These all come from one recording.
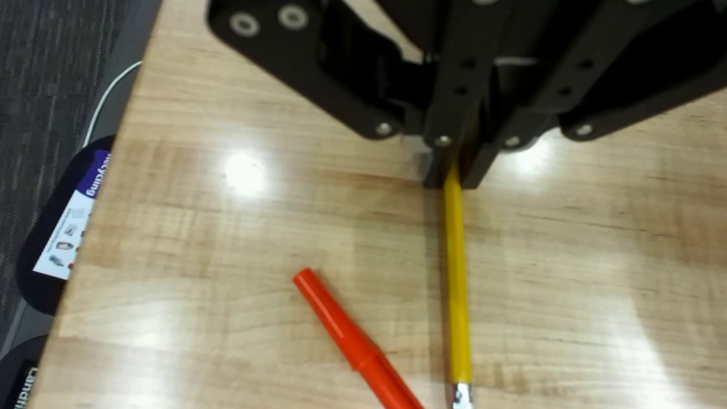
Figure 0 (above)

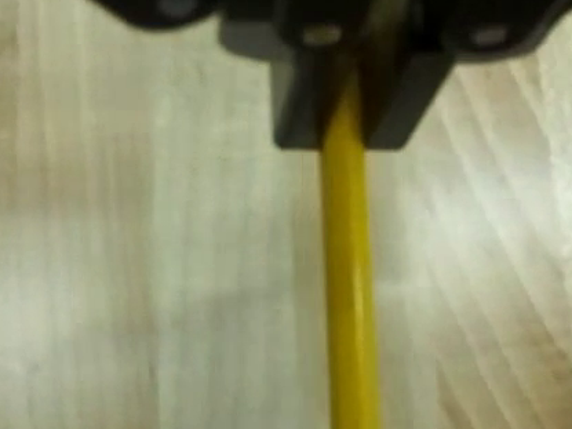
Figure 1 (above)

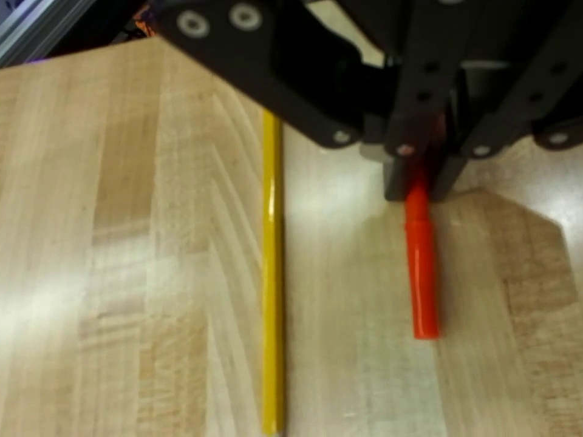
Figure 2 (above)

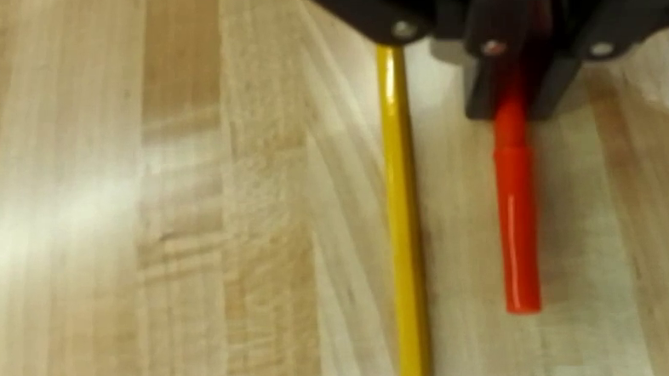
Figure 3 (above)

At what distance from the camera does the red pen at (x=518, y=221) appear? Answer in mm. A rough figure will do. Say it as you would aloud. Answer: one hundred thirty-three millimetres
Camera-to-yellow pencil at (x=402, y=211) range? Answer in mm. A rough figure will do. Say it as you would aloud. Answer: one hundred fifty millimetres
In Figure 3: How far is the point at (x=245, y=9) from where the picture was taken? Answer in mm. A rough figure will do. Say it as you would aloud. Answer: one hundred eighty-three millimetres
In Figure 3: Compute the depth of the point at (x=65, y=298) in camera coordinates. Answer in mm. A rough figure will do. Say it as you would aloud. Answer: one hundred seventy-seven millimetres
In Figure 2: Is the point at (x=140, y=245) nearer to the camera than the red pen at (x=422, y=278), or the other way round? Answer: the red pen at (x=422, y=278)
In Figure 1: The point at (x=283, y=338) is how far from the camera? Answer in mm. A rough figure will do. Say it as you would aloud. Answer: two hundred one millimetres
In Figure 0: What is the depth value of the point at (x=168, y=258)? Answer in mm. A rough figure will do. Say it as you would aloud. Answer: one hundred forty-three millimetres
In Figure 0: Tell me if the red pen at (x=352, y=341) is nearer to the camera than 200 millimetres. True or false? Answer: true
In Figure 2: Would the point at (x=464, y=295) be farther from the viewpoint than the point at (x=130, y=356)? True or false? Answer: false
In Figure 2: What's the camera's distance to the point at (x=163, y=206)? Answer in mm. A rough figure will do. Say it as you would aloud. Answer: one hundred seventy-seven millimetres
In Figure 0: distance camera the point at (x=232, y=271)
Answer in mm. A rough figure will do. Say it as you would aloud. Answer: one hundred forty-two millimetres
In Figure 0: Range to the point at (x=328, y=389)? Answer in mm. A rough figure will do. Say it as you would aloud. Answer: one hundred thirty-one millimetres
